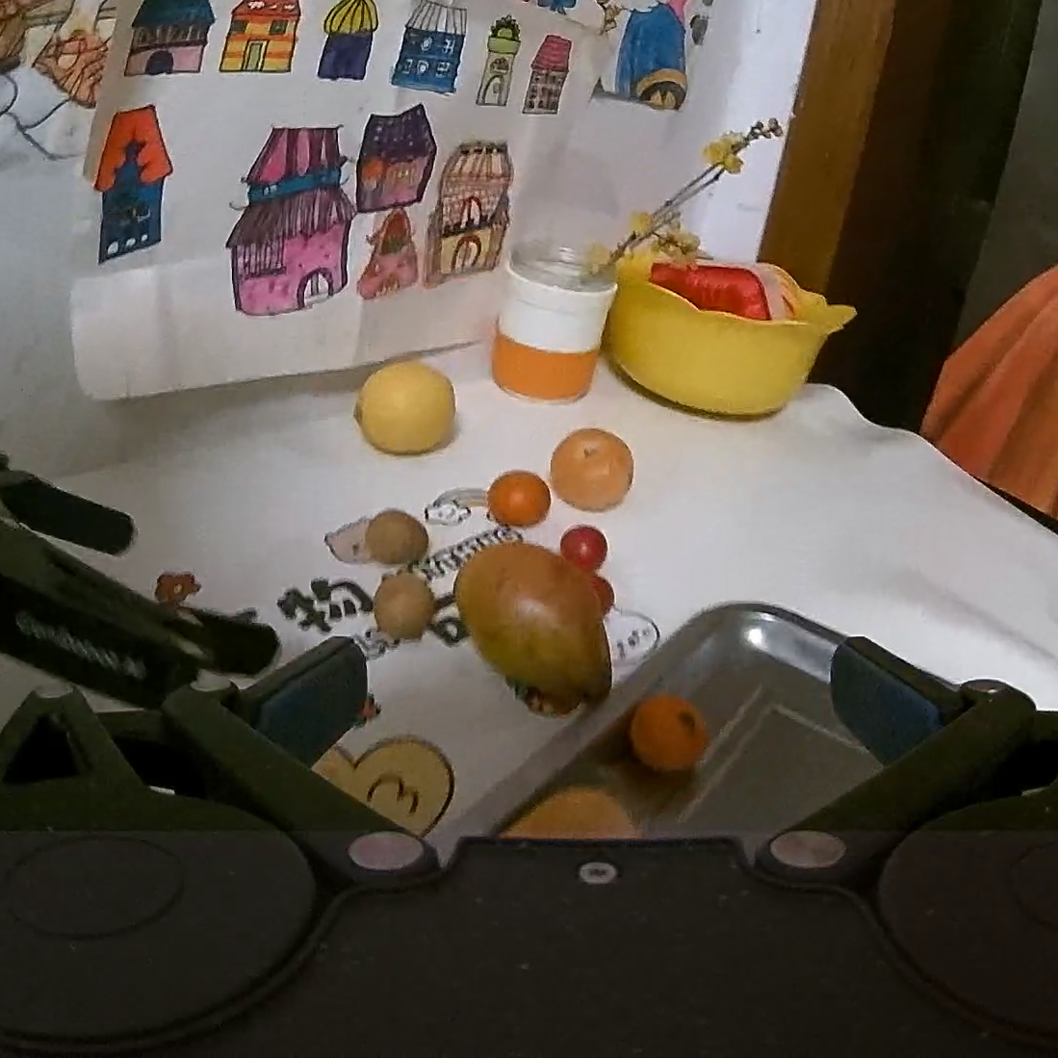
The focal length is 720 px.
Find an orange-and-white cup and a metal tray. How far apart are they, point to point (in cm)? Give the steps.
Orange-and-white cup: pixel (554, 308), depth ≈ 49.6 cm
Metal tray: pixel (753, 664), depth ≈ 32.3 cm
Gap across the image ≈ 22.7 cm
Depth gap = 49.6 - 32.3 = 17.3 cm
Distance = sqrt(gap across the image^2 + depth gap^2) = sqrt(22.7^2 + 17.3^2) = 28.5 cm
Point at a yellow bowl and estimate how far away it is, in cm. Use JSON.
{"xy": [699, 360], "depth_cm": 53.0}
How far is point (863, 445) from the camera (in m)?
0.59
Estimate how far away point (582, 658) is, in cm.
26.9
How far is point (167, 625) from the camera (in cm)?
15.9
